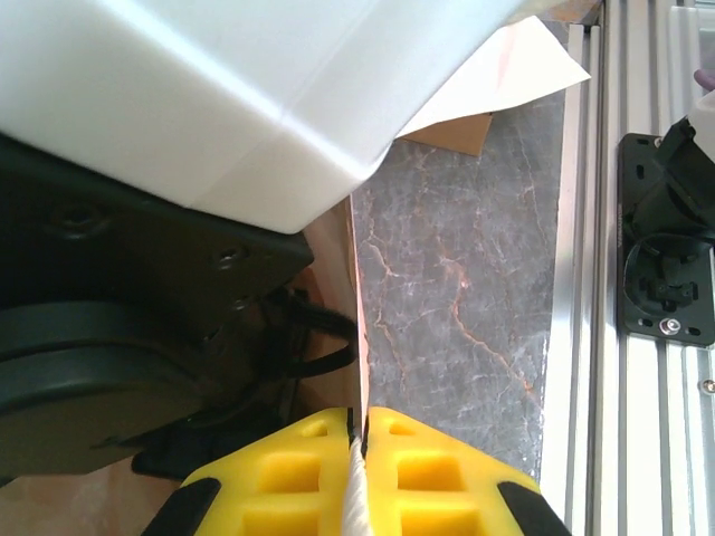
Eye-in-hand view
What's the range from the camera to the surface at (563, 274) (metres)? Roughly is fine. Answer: Roughly 0.38m.
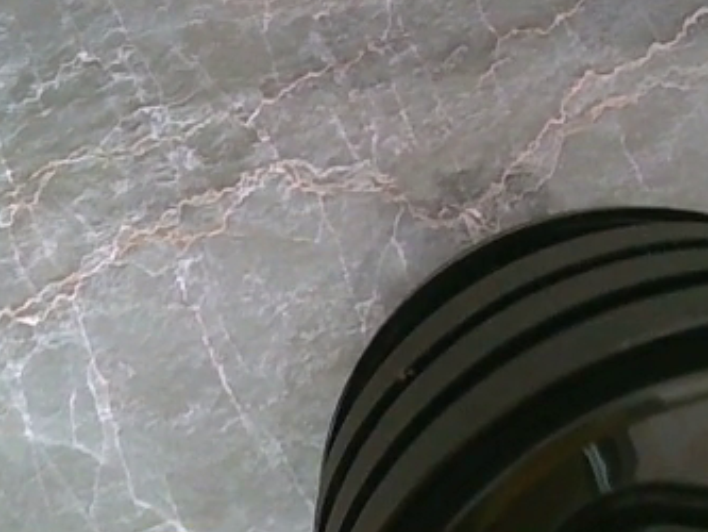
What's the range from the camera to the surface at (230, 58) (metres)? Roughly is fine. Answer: Roughly 0.15m.
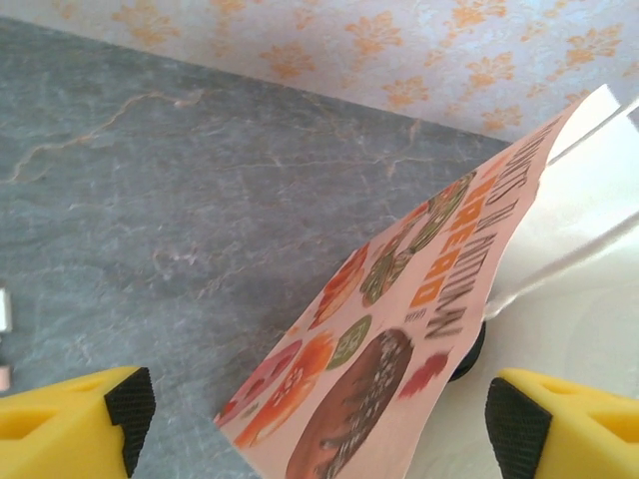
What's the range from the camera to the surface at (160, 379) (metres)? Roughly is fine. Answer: Roughly 0.32m.
